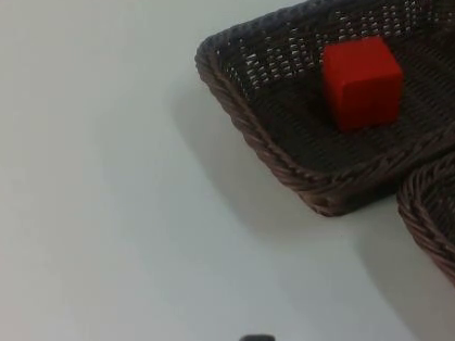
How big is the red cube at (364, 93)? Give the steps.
Real size: about 6.8 cm
Edge pixels: (355, 41), (371, 125)
Apparent size = sqrt((371 - 355)^2 + (125 - 41)^2) = 86 px
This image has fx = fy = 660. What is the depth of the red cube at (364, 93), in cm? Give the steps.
Depth = focal length * real size / apparent size = 660 * 6.8 / 86 = 52.2 cm
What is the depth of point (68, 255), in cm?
48.1
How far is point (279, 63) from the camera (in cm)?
56.6
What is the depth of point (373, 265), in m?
0.473
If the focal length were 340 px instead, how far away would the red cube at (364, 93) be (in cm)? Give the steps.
Depth = focal length * real size / apparent size = 340 * 6.8 / 86 = 26.9 cm
